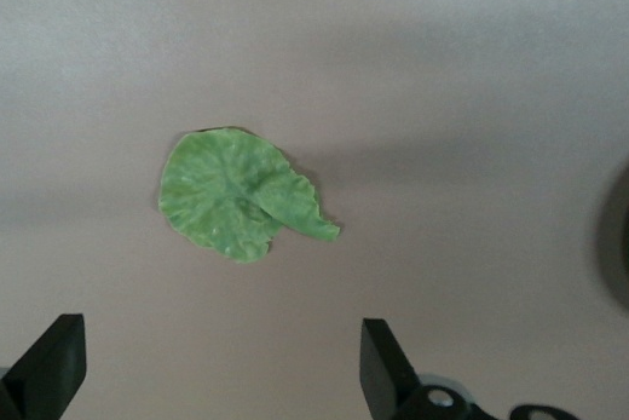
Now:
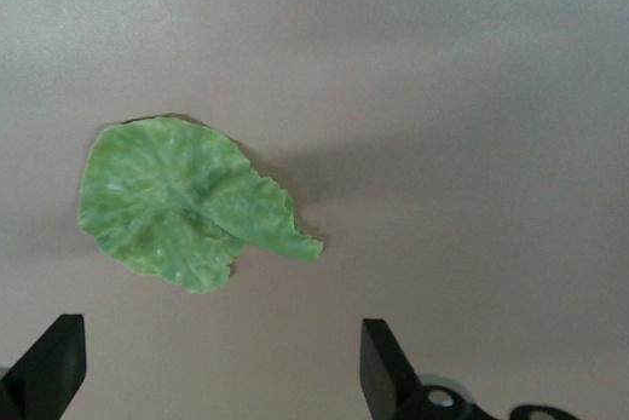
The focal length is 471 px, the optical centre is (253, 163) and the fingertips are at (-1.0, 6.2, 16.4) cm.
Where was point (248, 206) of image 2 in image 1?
[286, 196]
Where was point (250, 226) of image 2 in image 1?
[287, 212]
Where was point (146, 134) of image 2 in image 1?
[215, 141]
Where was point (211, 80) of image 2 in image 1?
[263, 103]
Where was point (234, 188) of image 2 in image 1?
[276, 182]
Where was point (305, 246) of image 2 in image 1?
[326, 229]
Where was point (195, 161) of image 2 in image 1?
[249, 162]
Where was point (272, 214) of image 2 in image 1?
[303, 204]
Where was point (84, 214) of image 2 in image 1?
[163, 198]
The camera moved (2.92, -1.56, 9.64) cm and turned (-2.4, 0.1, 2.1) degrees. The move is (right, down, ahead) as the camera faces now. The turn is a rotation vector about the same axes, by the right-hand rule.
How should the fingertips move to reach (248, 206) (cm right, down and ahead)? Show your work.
Match in image 1: (286, 196)
Lens distortion: small
With the camera's turn undone = (286, 196) rotated by (2.4, -0.1, -2.1) degrees = (286, 175)
Shift in x = 286 − 248 = 38 px
Pixels from centre = 286 − 253 = 33 px
Depth = (focal length × move right − pixels from centre × move ahead) / shift = (471 × 2.92 − 33 × 9.64) / 38 = (1375.32 − 318.12) / 38 = 1057.2 / 38 = 27.8 cm
Right of the camera = (x − centre x) × depth / focal length = (248 − 253) × 27.8 / 471 = -0.3 cm
Down from the camera = (y − centre y) × depth / focal length = (206 − 163) × 27.8 / 471 = 2.5 cm
From the fingertips = (right, down, depth) − fingertips = (-0.3, 2.5, 27.8) − (-1.0, 6.2, 16.4) = (0.7, -3.7, 11.4) cm
Would closing now pinch that exact spot? no
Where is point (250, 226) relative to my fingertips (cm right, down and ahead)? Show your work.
Match in image 1: (287, 212)
Lens distortion: small
With the camera's turn undone = (287, 212) rotated by (2.4, -0.1, -2.1) degrees = (287, 191)
Shift in x = 287 − 250 = 37 px
Pixels from centre = 287 − 253 = 34 px
Depth = (focal length × move right − pixels from centre × move ahead) / shift = (471 × 2.92 − 34 × 9.64) / 37 = (1375.32 − 327.76) / 37 = 1047.56 / 37 = 28.3 cm
Right of the camera = (x − centre x) × depth / focal length = (250 − 253) × 28.3 / 471 = -0.2 cm
Down from the camera = (y − centre y) × depth / focal length = (226 − 163) × 28.3 / 471 = 3.8 cm
From the fingertips = (right, down, depth) − fingertips = (-0.2, 3.8, 28.3) − (-1.0, 6.2, 16.4) = (0.8, -2.4, 11.9) cm
Would closing now pinch that exact spot? no
